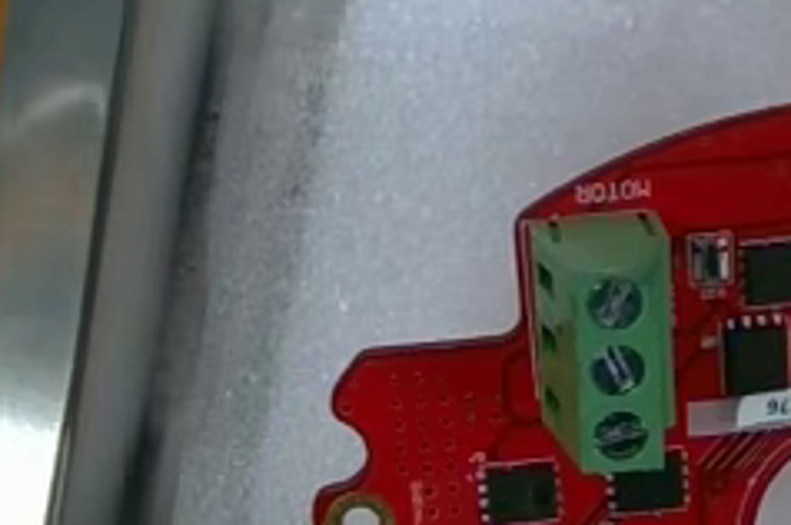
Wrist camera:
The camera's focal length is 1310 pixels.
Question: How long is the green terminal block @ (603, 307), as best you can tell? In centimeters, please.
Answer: 2.0 cm

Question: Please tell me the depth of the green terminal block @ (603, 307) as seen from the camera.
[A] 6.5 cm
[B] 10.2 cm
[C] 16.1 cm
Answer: [B]

